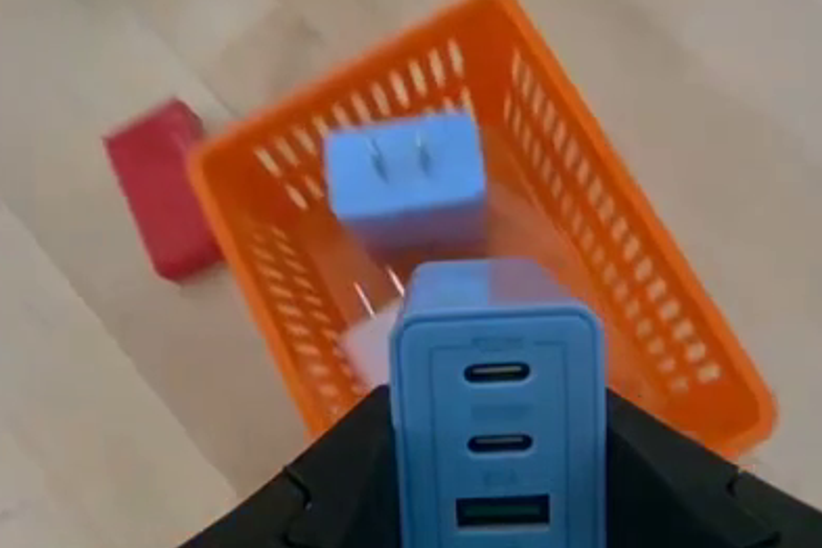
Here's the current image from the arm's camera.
If you measured straight from the blue plug adapter at [402, 176] to the light-blue charger block at [498, 381] with a ruler, what would you get? I need it in inches. -> 4.8 inches
Could you tell me the width of the blue plug adapter? I need it in inches. -> 1.8 inches
Can you tell me whether the light-blue charger block or the blue plug adapter is closer to the camera? -> The light-blue charger block
